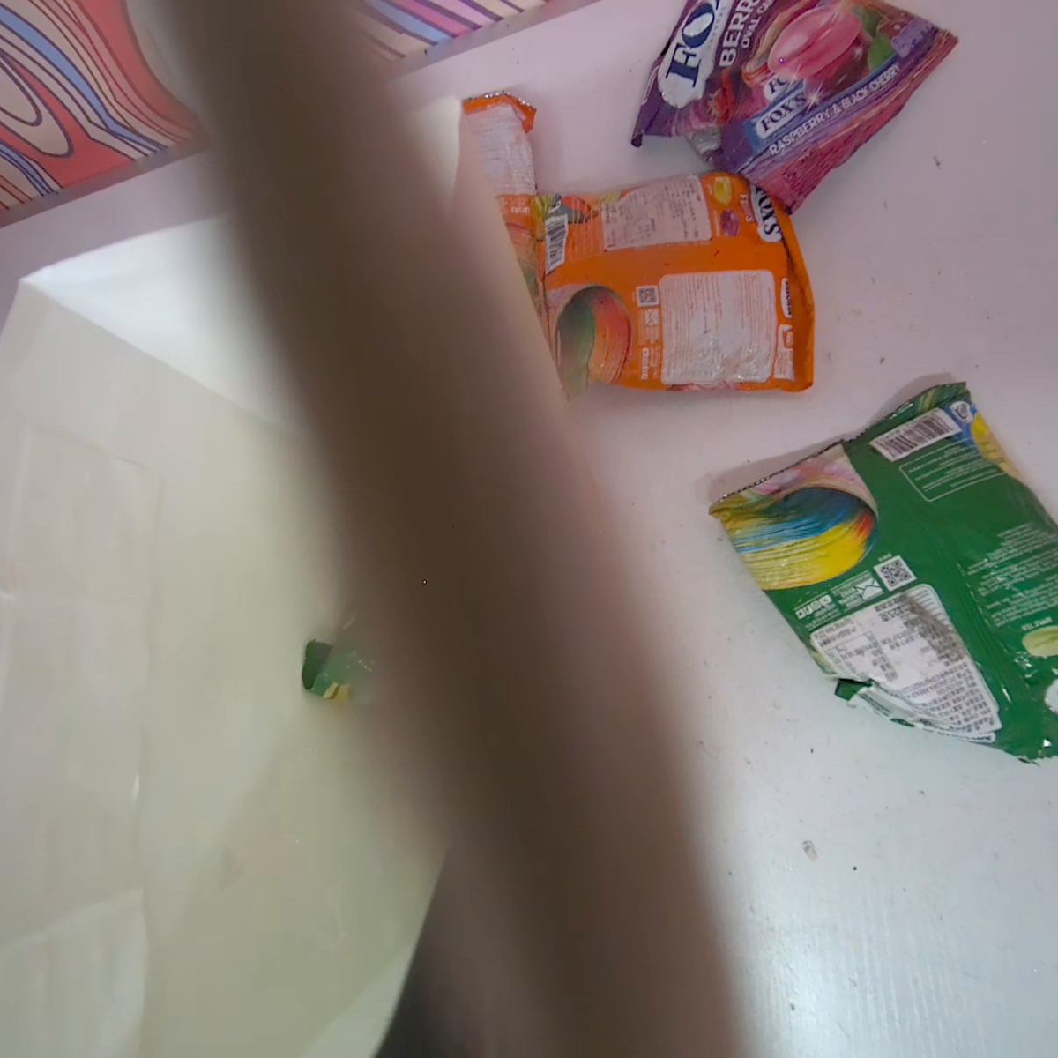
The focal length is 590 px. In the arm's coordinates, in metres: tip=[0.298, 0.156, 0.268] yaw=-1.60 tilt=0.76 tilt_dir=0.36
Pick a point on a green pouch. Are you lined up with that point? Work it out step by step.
Green pouch: pixel (915, 563)
Where the gripper would land, going straight down: (623, 726)
Gap right in the picture ≈ 0.138 m
Gap up in the picture ≈ 0.071 m
Picture right, in the arm's axes = (cos(yaw), sin(yaw)) = (cos(-1.60), sin(-1.60)) = (-0.029, -1.000)
Picture up, in the arm's axes = (-sin(yaw), cos(yaw)) = (1.000, -0.029)
Move = gap right × picture right + gap up × picture up = 0.138 × (-0.029, -1.000) + 0.071 × (1.000, -0.029) = (0.067, -0.140) m
New position = tip + move = (0.298, 0.156) + (0.067, -0.140) = (0.365, 0.016) m
Distance to move = √(0.067² + (-0.140)²) = 0.155 m
Lined up (within 0.02 m)? 0.155 ≥ 0.02, so no
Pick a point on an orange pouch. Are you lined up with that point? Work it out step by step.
Orange pouch: pixel (674, 270)
Where the gripper would land, going straight down: (623, 726)
Gap right in the picture ≈ 0.046 m
Gap up in the picture ≈ 0.231 m
Picture right, in the arm's axes = (cos(yaw), sin(yaw)) = (cos(-1.60), sin(-1.60)) = (-0.029, -1.000)
Picture up, in the arm's axes = (-sin(yaw), cos(yaw)) = (1.000, -0.029)
Move = gap right × picture right + gap up × picture up = 0.046 × (-0.029, -1.000) + 0.231 × (1.000, -0.029) = (0.230, -0.053) m
New position = tip + move = (0.298, 0.156) + (0.230, -0.053) = (0.528, 0.103) m
Distance to move = √(0.230² + (-0.053)²) = 0.236 m
Lined up (within 0.02 m)? 0.236 ≥ 0.02, so no
